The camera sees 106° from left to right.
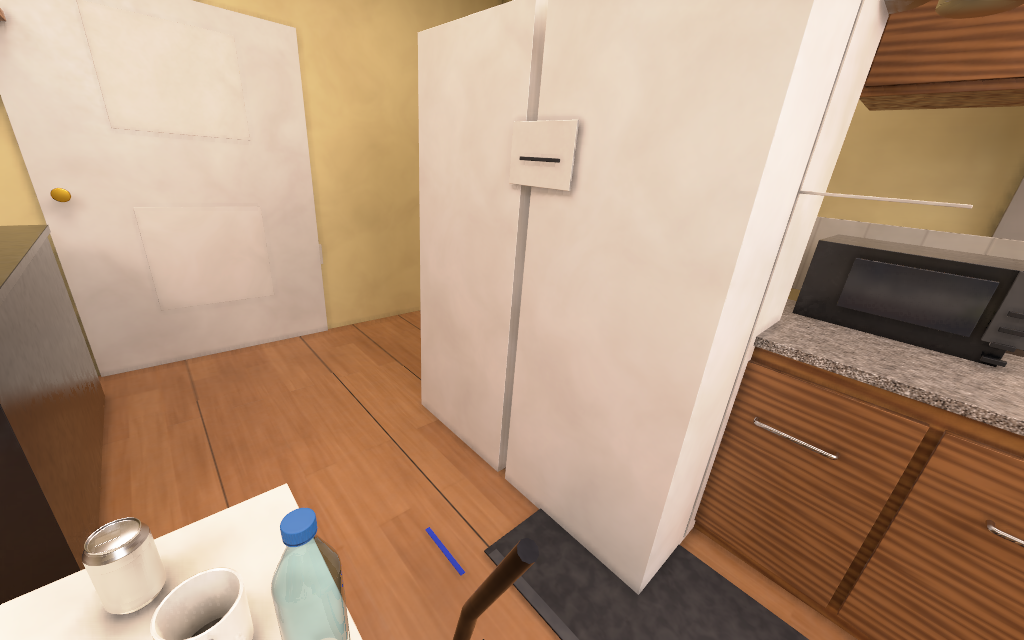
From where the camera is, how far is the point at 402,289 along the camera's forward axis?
3.536 meters

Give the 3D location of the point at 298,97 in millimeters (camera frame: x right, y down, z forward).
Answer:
(-1393, -1452, 2531)

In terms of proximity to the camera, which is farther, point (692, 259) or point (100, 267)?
point (100, 267)

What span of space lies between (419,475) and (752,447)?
137.4cm

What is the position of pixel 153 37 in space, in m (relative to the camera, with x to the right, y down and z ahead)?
(-1.872, -1.475, 2.026)

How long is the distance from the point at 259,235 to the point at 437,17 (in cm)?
211.9

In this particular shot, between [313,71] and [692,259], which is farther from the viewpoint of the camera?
[313,71]

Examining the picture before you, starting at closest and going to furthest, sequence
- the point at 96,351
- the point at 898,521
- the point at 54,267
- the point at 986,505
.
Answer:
the point at 986,505 → the point at 898,521 → the point at 54,267 → the point at 96,351

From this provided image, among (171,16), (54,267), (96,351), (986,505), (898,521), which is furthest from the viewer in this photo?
(96,351)

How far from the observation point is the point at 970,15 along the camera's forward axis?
1089 millimetres

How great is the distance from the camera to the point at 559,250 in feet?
4.273

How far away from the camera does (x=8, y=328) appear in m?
1.111

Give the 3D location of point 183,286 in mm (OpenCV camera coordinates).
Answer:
(-2065, -211, 2439)

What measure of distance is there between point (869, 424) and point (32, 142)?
3.630m

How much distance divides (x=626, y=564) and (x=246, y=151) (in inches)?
118.95

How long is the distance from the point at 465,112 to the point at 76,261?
7.567ft

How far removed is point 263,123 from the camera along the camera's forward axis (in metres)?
2.452

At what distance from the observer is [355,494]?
1.666 metres

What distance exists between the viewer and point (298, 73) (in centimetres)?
249.1

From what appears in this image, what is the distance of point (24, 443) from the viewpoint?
101.7 centimetres

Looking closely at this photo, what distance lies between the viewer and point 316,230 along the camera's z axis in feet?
9.392

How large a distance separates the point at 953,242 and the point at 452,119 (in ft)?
6.698

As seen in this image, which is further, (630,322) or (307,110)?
(307,110)
